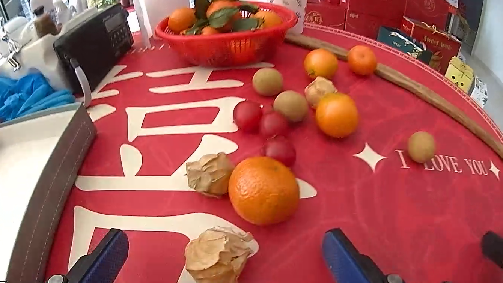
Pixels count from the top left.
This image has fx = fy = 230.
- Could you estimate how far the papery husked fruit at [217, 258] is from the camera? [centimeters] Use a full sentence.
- The camera is separated from the papery husked fruit at [217, 258] by 9 centimeters.
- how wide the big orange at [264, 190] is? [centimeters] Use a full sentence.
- Edge to edge, the big orange at [264, 190] spans 3 centimeters.
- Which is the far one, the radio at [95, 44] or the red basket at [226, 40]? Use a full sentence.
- Of the radio at [95, 44] and the red basket at [226, 40], the more remote from the camera is the radio.
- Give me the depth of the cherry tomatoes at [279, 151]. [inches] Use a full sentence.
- Along the camera's viewing axis, the cherry tomatoes at [279, 151] is 5 inches out.
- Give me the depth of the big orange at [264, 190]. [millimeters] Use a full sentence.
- Along the camera's viewing axis, the big orange at [264, 190] is 103 millimeters out.
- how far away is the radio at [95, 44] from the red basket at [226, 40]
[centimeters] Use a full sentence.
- The red basket at [226, 40] and the radio at [95, 44] sit about 18 centimeters from each other.
